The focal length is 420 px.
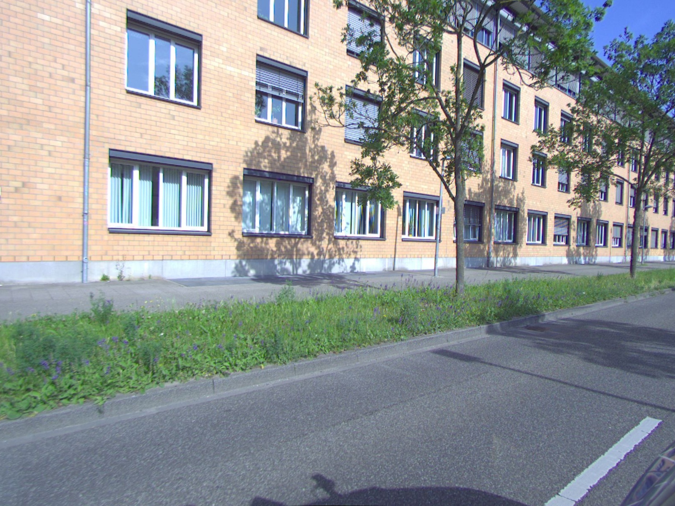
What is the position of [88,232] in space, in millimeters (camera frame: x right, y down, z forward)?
(-6197, -498, 10412)

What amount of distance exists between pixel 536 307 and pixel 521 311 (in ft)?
2.30

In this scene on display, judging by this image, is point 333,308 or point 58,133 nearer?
point 333,308

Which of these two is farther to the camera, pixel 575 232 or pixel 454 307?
pixel 575 232

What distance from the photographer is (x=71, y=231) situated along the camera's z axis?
10.2 m

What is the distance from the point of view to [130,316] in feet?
19.0

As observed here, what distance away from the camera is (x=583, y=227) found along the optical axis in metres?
31.7

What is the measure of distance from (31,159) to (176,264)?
4.11m

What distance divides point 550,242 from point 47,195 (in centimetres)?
2681

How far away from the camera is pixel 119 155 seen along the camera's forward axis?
10.8 metres

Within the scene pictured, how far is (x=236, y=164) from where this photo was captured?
12856 millimetres

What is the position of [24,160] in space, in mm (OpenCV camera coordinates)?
(-7148, -2043, 9506)

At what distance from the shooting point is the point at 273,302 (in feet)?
25.1

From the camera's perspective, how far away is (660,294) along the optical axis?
1412cm

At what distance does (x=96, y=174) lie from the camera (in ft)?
34.2

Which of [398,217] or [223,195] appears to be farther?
[398,217]

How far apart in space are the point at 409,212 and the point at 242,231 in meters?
8.25

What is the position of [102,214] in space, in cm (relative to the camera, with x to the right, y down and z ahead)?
(-596, -94, 1057)

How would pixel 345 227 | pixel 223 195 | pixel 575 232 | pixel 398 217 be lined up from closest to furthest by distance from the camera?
pixel 223 195 < pixel 345 227 < pixel 398 217 < pixel 575 232

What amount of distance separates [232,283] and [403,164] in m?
9.66

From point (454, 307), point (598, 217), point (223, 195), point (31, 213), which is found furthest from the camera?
point (598, 217)

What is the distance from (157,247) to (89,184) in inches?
87.3

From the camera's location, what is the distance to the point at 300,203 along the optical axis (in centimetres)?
1521
